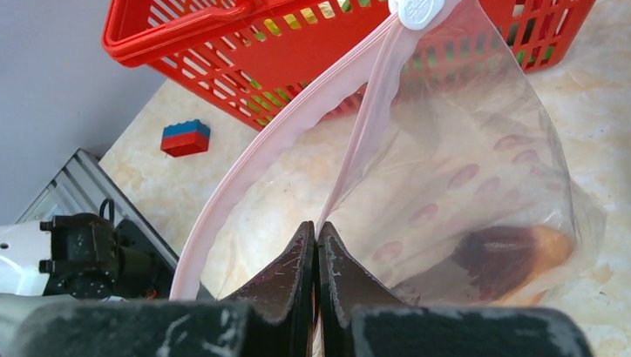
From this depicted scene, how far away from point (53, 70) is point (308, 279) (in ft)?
2.230

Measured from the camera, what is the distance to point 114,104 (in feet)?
2.290

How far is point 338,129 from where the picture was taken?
0.500 m

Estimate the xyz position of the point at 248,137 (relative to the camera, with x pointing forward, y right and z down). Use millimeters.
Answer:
(554, -97, -60)

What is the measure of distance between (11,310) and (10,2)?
461mm

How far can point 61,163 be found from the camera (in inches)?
26.94

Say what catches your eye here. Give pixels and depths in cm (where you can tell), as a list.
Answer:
- bag (481, 165)
- pink zipper (307, 109): 13.3 cm

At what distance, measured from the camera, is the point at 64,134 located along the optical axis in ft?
2.170

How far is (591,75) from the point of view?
0.401 m

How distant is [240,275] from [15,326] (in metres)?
0.398

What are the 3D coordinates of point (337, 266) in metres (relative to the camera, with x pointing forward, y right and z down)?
(0.098, 0.006, 0.023)

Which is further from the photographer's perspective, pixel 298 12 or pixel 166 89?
pixel 166 89

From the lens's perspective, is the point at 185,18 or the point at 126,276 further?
the point at 126,276

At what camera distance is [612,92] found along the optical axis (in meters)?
0.387

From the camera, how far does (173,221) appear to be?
1.807 ft

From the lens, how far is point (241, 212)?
51.2cm

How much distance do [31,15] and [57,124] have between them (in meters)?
0.177

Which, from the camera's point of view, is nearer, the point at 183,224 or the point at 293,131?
the point at 293,131
